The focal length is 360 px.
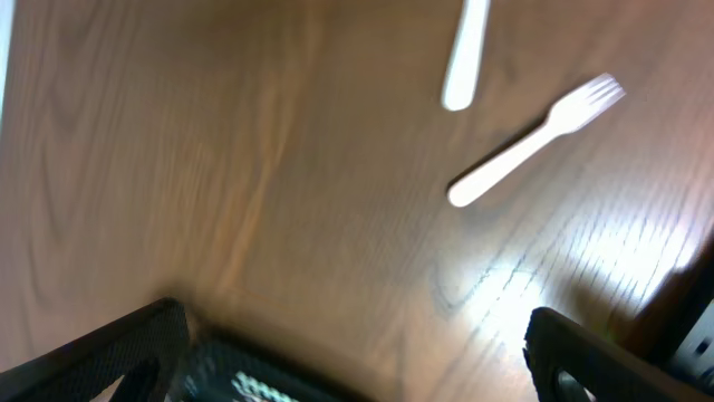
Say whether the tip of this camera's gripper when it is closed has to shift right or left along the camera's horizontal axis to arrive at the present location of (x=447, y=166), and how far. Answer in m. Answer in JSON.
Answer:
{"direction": "right", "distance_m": 0.087}

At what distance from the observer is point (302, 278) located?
1.269 feet

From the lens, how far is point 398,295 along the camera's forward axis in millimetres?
367

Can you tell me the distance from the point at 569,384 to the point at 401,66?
0.29m

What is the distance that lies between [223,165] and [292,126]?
0.09m

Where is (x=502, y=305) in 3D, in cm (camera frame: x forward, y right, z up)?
(34.6, 14.3, -10.2)

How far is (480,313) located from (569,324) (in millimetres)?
294

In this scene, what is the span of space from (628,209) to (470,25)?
8.21 inches

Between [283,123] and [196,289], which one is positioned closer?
[283,123]

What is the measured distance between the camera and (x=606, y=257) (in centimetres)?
31.9

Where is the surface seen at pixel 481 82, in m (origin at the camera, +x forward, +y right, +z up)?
(0.316, 0.112, 0.103)

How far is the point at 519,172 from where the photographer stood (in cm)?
32.2

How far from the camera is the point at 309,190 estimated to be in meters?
0.37

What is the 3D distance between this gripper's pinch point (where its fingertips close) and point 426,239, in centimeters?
26.5

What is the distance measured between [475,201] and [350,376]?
0.23 metres

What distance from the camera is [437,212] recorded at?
0.34 meters

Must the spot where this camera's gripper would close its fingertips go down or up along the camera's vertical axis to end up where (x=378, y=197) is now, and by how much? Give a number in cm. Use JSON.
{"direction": "up", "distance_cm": 3.7}

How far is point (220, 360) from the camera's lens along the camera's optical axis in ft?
1.37

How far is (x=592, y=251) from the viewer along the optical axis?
1.050 ft

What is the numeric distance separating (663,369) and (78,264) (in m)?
0.63

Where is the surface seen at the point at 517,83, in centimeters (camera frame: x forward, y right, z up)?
(31.0, 14.0, 10.0)

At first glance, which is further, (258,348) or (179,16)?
(258,348)

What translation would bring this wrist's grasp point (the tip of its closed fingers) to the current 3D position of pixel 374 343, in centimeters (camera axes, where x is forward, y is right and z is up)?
(28.8, 2.2, -11.7)

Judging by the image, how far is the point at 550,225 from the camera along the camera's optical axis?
0.32 metres

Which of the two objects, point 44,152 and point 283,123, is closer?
point 283,123

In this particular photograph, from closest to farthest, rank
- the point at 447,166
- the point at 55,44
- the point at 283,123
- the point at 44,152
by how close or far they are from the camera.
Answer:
the point at 447,166
the point at 283,123
the point at 55,44
the point at 44,152

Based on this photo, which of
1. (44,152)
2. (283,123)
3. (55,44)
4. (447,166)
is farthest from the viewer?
(44,152)
